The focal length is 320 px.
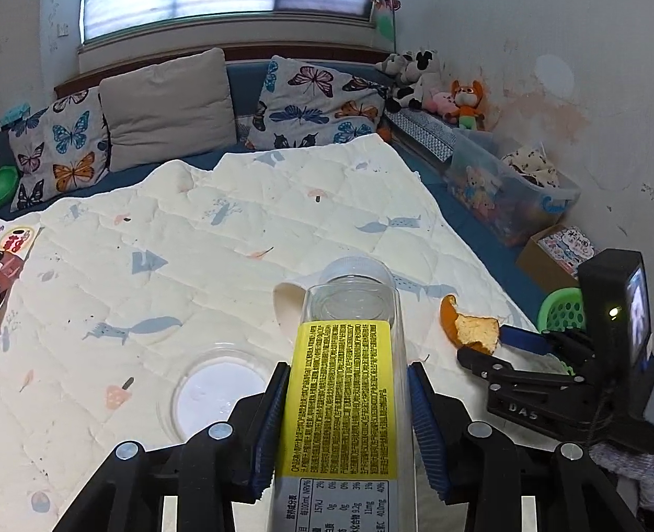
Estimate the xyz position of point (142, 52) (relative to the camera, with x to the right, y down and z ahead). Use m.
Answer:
(-1.207, -1.400, 1.484)

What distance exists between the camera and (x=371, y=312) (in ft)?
0.410

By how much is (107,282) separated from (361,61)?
187.7 centimetres

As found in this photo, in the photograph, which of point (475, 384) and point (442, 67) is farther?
point (442, 67)

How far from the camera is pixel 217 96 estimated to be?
122.3 centimetres

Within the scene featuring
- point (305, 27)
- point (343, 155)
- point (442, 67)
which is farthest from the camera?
point (305, 27)

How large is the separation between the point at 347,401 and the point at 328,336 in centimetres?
2.6

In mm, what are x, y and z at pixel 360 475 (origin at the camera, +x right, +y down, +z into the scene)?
(8, 55, 72)

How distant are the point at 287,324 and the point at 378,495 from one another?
8.13 inches

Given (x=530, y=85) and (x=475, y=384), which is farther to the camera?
(x=530, y=85)

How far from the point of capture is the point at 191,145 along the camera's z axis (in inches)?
49.11

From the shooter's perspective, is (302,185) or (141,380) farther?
(302,185)

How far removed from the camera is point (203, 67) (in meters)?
1.132

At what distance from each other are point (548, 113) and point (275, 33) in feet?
5.631

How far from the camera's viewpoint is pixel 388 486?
69mm

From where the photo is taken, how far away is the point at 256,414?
84 mm

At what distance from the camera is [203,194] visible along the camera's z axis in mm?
419

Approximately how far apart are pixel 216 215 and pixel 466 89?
1.306 metres

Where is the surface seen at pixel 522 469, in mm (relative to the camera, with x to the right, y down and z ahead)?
(48, 50, 57)

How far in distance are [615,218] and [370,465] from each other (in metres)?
1.123

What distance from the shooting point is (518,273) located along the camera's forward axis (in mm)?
826

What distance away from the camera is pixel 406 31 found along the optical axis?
1.510 meters

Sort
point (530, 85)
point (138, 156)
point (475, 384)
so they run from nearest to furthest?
point (475, 384) < point (530, 85) < point (138, 156)
